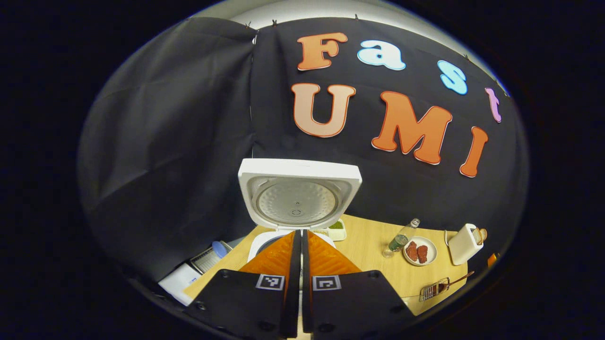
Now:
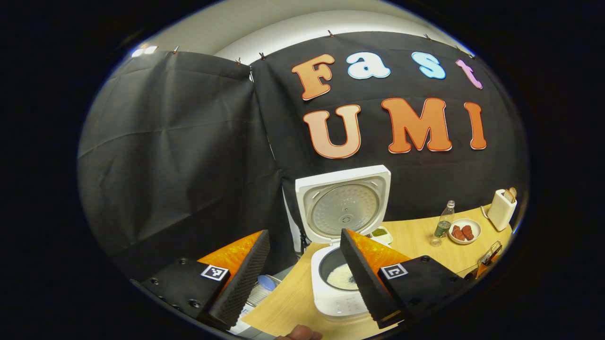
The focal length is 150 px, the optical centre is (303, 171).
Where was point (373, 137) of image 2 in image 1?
[359, 125]
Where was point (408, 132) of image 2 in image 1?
[398, 131]
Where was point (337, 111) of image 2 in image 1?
[330, 88]
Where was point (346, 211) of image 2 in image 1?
[298, 205]
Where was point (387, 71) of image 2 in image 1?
[402, 65]
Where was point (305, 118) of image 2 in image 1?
[294, 87]
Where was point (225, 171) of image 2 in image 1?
[193, 130]
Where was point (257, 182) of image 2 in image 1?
[225, 146]
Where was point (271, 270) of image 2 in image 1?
[226, 237]
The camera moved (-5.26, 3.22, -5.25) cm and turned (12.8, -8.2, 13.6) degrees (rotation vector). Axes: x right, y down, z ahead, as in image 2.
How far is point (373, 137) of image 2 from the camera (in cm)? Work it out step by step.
In image 1: (359, 125)
Lens distortion: too large to triangulate
Estimated depth ~ 67.2 cm
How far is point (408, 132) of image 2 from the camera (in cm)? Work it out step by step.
In image 1: (398, 131)
Lens distortion: too large to triangulate
Estimated depth ~ 57.1 cm
